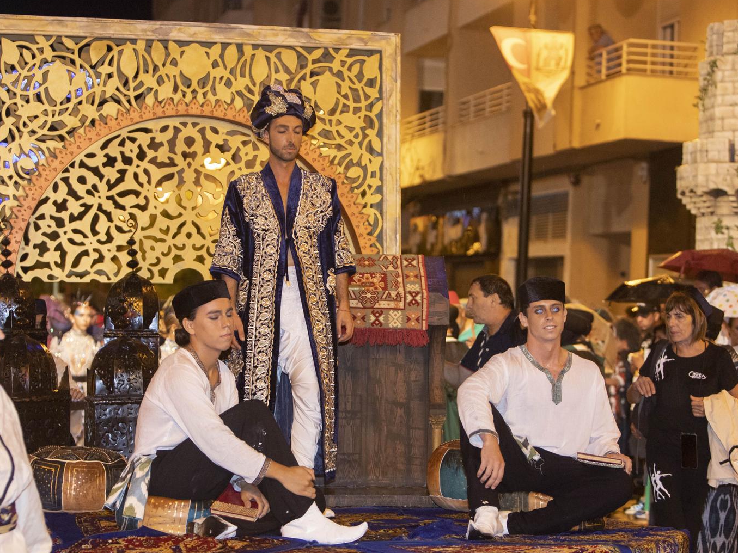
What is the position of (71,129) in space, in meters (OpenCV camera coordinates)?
(-2.02, -1.00, 8.39)

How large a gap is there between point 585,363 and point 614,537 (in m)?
0.84

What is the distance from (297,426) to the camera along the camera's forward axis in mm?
6349

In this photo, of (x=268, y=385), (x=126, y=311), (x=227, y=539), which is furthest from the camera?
(x=126, y=311)

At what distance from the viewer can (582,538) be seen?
515 centimetres

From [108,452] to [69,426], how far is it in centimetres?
160

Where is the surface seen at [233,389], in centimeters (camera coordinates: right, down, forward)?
(-60, 50, 549)

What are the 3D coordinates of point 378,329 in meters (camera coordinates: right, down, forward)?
(0.06, 0.32, 7.56)

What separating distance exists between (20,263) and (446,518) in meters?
3.80

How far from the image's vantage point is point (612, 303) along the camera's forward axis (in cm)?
2009

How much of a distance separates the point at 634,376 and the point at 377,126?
3944 millimetres

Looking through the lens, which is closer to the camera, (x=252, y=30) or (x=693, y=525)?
(x=693, y=525)

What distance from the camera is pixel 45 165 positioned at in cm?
827

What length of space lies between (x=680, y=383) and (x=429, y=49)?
19.5 meters

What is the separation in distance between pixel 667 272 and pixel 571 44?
21.2 feet

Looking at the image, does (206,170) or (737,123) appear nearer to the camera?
(206,170)

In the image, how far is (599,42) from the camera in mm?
19308

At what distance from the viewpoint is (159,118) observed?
8542mm

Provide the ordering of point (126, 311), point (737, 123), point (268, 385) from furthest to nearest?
point (737, 123) > point (126, 311) > point (268, 385)

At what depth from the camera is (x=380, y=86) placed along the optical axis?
880 cm

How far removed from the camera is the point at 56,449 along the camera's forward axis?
6.43 m

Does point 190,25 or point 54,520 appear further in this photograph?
point 190,25

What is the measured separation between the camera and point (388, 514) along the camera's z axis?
6265 millimetres
